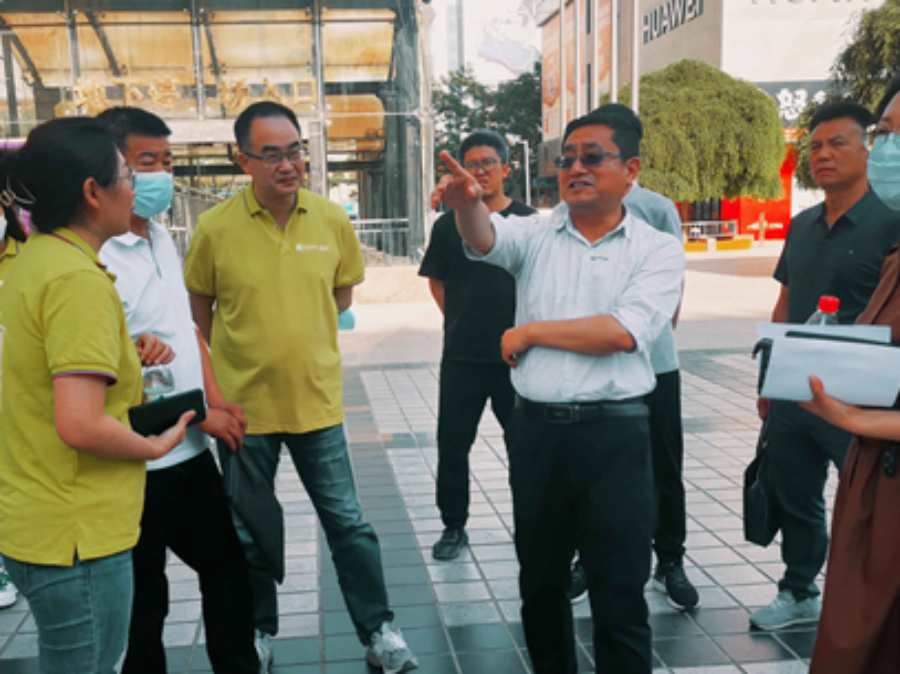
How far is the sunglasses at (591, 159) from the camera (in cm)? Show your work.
Edge pixels: (555, 164), (620, 156)
Physical size: about 15.9 cm
Size in the image = sqrt((620 - 555)^2 + (164 - 156)^2) = 65 px
Focal length: about 1030 px
Depth = focal length * physical size / size in the image = 1030 * 15.9 / 65 = 252.0 cm
